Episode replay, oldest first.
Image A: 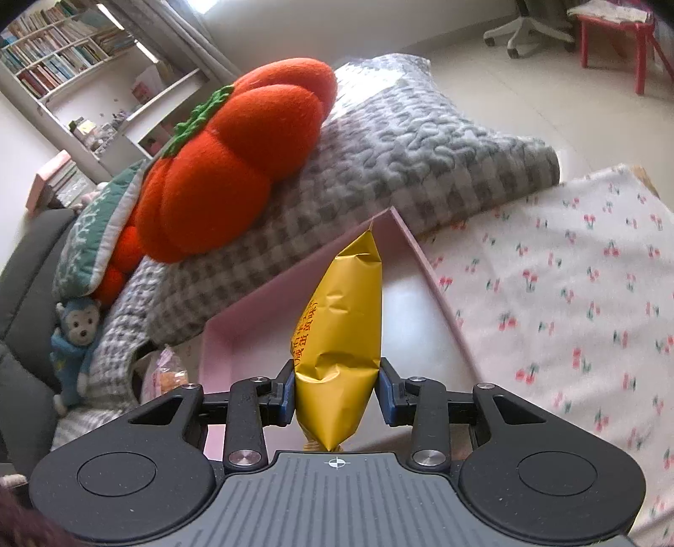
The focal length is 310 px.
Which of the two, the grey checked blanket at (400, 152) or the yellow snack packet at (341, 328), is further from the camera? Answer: The grey checked blanket is further.
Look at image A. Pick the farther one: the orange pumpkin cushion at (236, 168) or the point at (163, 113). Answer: The point at (163, 113) is more distant.
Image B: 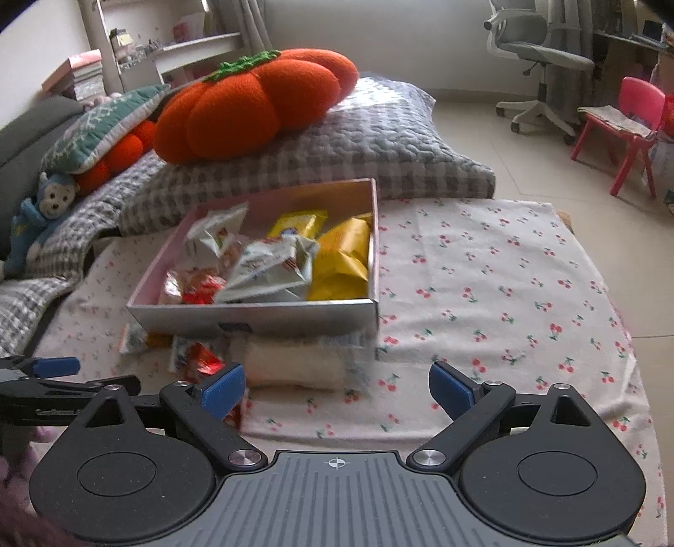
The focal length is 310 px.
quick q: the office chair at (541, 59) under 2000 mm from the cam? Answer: Yes.
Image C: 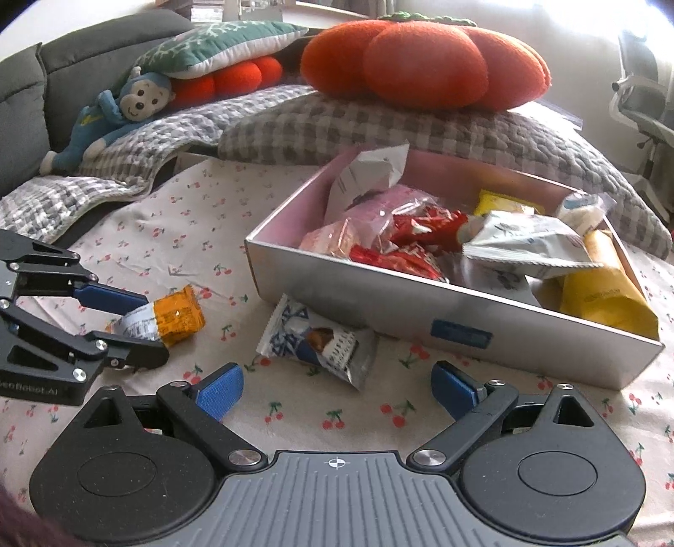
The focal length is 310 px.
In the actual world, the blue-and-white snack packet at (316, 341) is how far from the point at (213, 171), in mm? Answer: That's roughly 335 mm.
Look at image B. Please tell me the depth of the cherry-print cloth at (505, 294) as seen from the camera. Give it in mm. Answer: That's 269 mm.
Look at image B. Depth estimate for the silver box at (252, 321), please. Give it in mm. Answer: That's 261 mm.
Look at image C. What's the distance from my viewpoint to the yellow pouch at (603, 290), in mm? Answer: The depth is 134 mm.
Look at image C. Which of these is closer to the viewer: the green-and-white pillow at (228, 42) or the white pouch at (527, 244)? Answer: The white pouch is closest.
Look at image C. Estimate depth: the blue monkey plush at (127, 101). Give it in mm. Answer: Maybe 424 mm.
